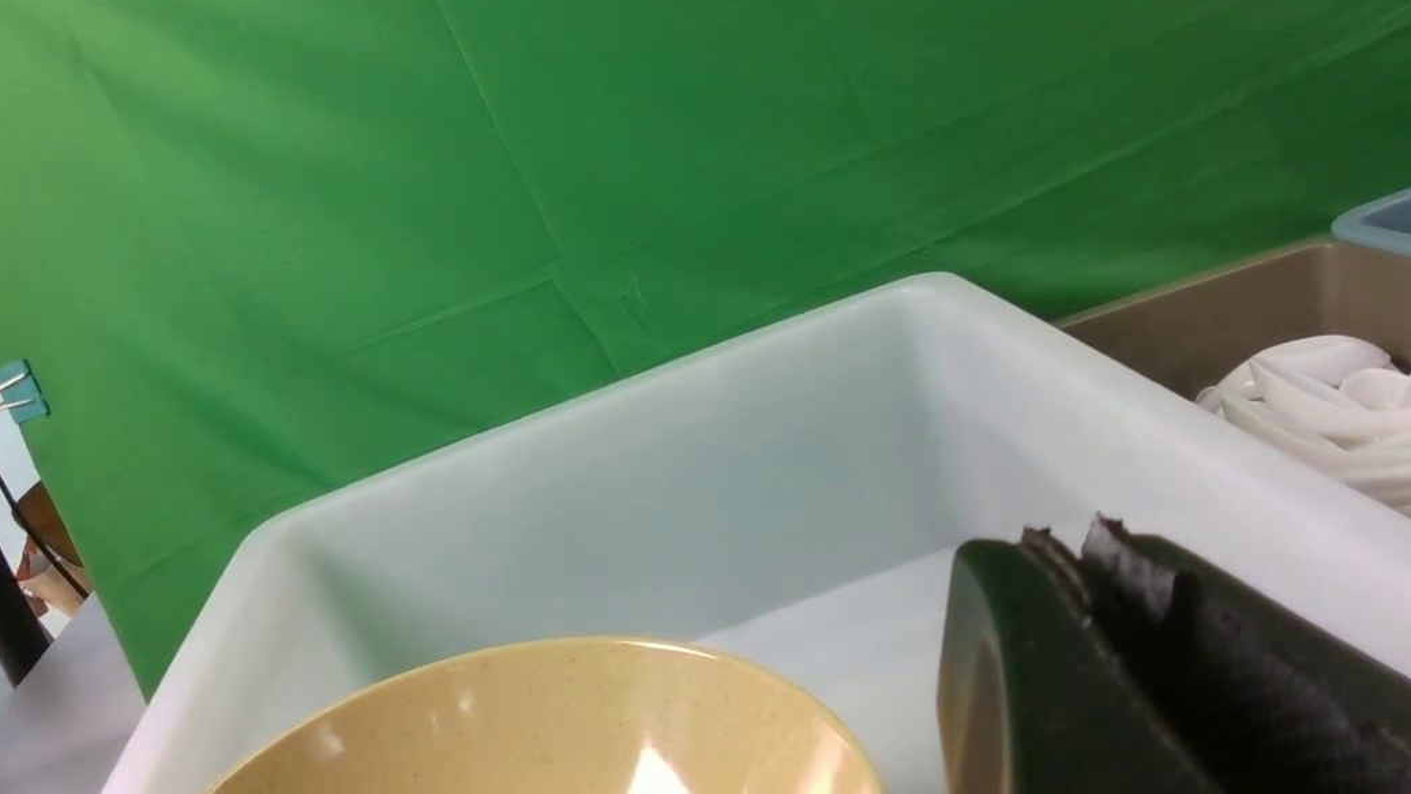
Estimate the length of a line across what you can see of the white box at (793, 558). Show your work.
Physical size ~ 44.4 cm
Edge pixels: (170, 672), (1300, 466)
Size in pixels = sqrt((1300 - 170)**2 + (672 - 466)**2) = 1149 px
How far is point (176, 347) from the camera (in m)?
0.692
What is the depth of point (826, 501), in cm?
66.9
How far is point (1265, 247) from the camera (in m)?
0.724
